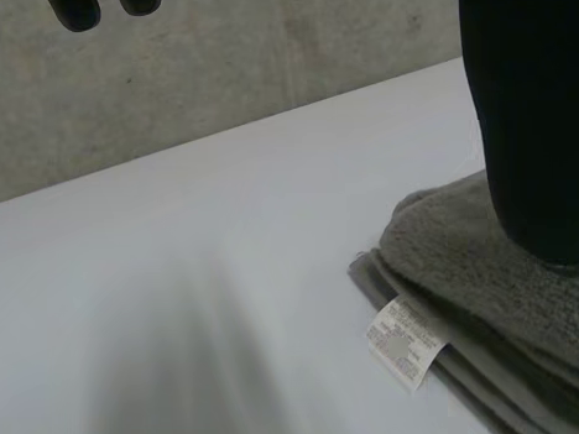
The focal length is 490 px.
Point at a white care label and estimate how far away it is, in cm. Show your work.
Pixel: (403, 338)
Opposite edges: (378, 313), (430, 365)
Apparent span = sqrt((430 - 378)**2 + (365 - 313)**2) = 74 px
Actual span ~ 4.1 cm
Depth = focal length * actual span / apparent span = 490 * 4.1 / 74 = 27.1 cm
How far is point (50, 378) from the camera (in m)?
0.29
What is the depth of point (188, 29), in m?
0.61
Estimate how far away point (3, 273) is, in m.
0.43
